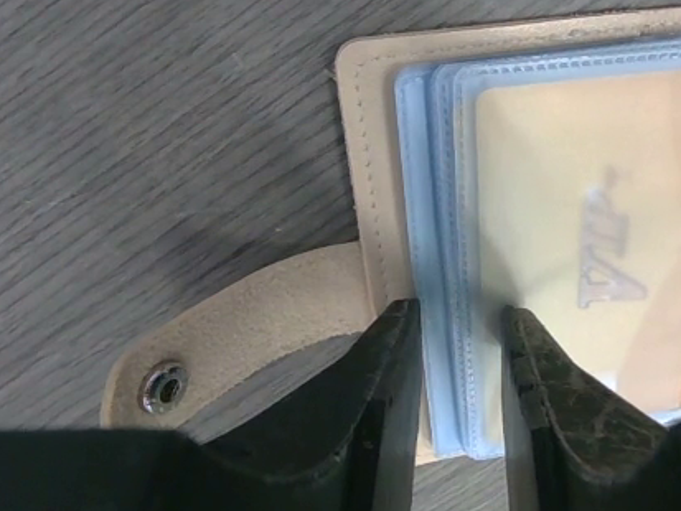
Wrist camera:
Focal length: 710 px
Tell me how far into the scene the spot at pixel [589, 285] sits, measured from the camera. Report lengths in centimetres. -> 14
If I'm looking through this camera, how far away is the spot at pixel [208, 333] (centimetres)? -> 14
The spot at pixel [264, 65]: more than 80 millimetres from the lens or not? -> yes
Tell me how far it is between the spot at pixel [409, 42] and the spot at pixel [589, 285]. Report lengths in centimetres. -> 6
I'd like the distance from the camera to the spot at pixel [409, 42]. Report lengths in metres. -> 0.13
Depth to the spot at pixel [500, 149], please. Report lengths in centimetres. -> 13
